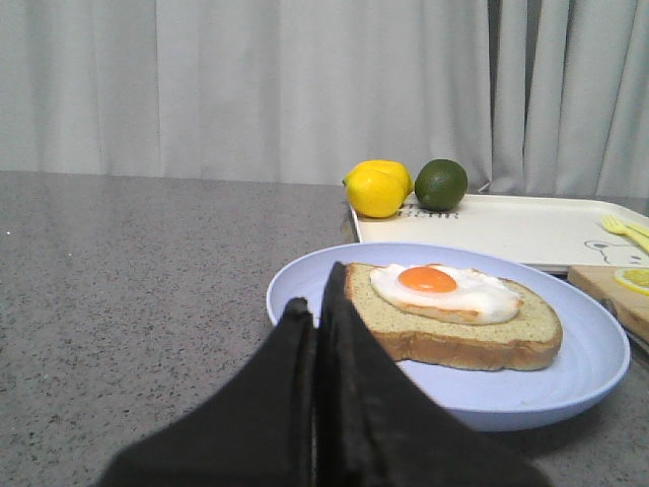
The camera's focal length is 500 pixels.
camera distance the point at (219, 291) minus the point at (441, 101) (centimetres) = -36.6
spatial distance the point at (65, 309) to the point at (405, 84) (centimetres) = 56.9
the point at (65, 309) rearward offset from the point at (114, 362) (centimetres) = 6.0
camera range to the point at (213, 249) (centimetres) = 49.2
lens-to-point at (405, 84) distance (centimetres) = 75.5
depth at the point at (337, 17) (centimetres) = 72.2
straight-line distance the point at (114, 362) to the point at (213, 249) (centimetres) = 20.2
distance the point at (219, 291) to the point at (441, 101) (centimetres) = 51.1
